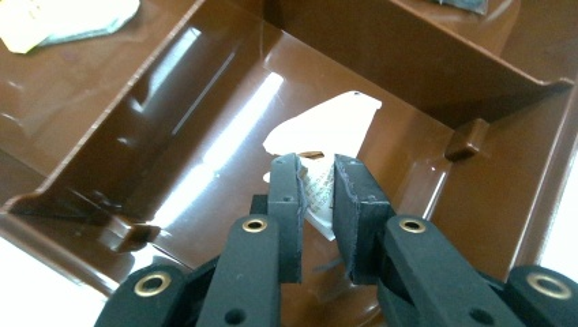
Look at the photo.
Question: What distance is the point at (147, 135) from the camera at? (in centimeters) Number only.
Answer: 11.6

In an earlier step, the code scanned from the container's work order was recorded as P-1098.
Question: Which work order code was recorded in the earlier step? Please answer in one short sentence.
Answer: The recorded work order code was P-1098.

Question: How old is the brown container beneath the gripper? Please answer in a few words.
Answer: Its age cannot be determined.

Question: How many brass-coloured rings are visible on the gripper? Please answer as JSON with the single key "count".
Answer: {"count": 4}

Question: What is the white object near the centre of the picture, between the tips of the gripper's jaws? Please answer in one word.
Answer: Packet

